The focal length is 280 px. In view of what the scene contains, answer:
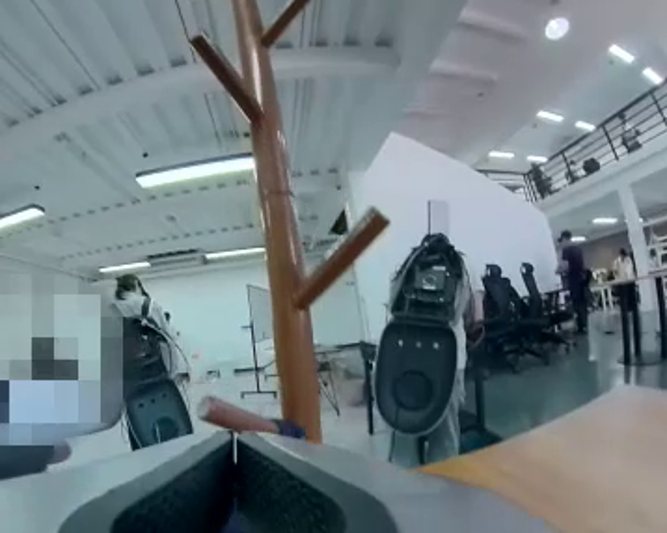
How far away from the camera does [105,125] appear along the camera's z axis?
181.6cm

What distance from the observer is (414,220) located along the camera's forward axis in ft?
12.389

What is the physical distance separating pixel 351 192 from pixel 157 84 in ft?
8.017

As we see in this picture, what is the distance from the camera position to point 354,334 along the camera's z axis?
23.023 ft

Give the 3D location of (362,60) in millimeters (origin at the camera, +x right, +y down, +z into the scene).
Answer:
(291, -1462, 1897)

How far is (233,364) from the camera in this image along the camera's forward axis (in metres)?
5.337

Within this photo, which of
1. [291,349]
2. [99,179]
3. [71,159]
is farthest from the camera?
[99,179]

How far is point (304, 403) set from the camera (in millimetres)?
215

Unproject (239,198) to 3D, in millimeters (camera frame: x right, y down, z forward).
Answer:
(-1340, -1040, 3994)

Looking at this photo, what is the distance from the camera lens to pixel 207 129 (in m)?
2.393

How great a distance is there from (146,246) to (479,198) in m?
5.969

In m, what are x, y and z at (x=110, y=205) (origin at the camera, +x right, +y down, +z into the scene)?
(-3.021, -0.969, 3.107)

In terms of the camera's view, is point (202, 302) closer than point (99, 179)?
No

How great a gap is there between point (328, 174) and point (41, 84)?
3335 millimetres

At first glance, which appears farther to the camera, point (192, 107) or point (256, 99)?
point (192, 107)

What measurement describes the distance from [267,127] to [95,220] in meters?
4.666

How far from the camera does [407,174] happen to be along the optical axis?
13.240 feet

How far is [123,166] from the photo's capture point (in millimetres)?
2449

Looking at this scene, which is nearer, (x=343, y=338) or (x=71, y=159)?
(x=71, y=159)

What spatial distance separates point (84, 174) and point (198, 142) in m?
1.402

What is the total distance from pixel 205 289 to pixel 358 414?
392.7 centimetres

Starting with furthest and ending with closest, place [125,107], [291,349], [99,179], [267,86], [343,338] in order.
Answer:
1. [343,338]
2. [99,179]
3. [125,107]
4. [267,86]
5. [291,349]

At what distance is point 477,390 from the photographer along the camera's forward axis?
181.8cm
